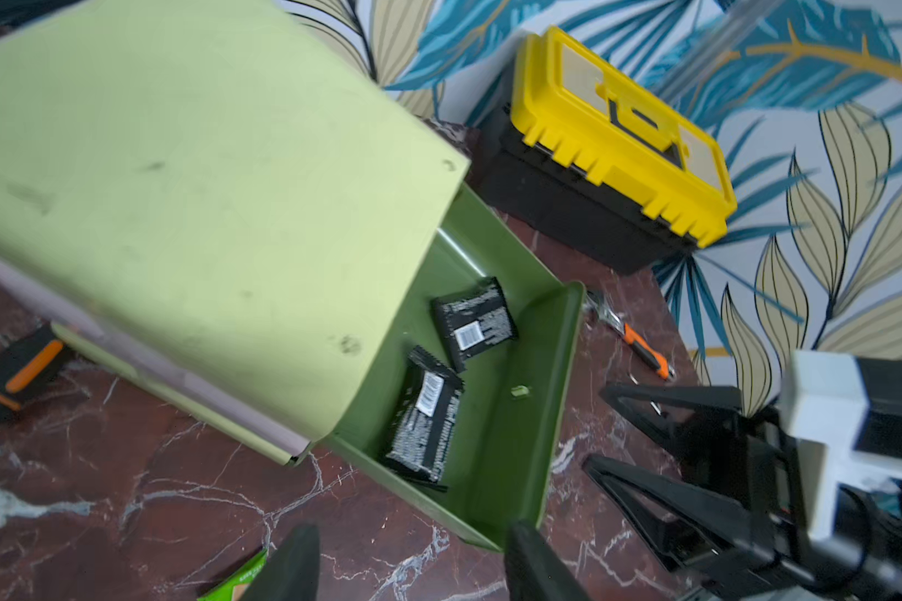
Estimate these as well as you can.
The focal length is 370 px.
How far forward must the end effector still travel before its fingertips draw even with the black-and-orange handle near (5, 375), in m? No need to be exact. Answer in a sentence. Along where the gripper points, the separation between its tips and the black-and-orange handle near (5, 375) is 0.16 meters.
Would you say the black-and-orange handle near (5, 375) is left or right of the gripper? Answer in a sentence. The lateral correction needed for the black-and-orange handle near (5, 375) is to the left.
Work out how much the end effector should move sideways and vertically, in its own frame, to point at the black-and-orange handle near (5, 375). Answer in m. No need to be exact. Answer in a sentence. The alignment correction needed for the black-and-orange handle near (5, 375) in the tool frame is 0.29 meters to the left and 0.06 meters down.
